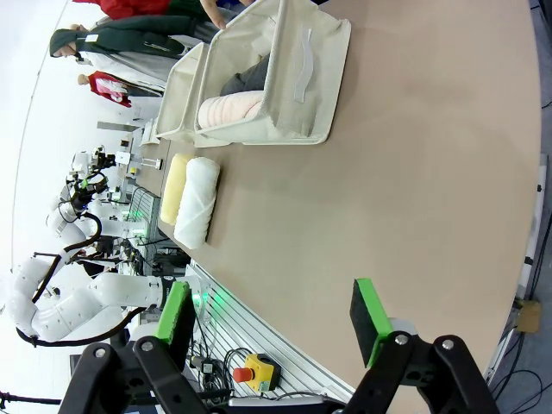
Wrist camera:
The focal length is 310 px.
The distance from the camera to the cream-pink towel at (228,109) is 50.0 cm.
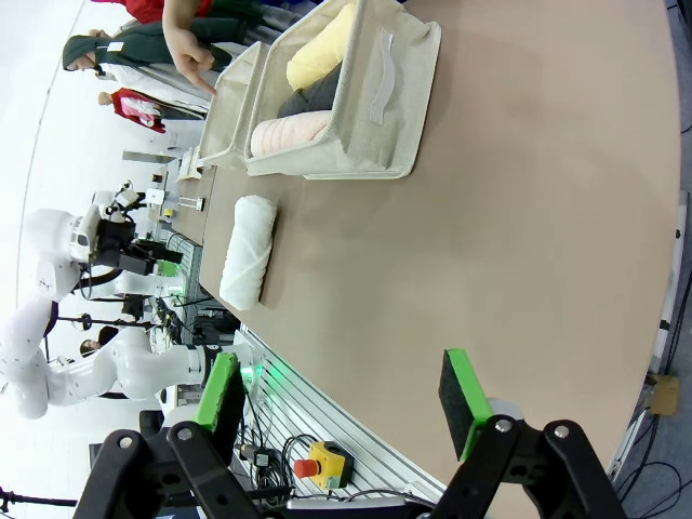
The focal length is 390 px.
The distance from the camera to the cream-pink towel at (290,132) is 49.7 cm.
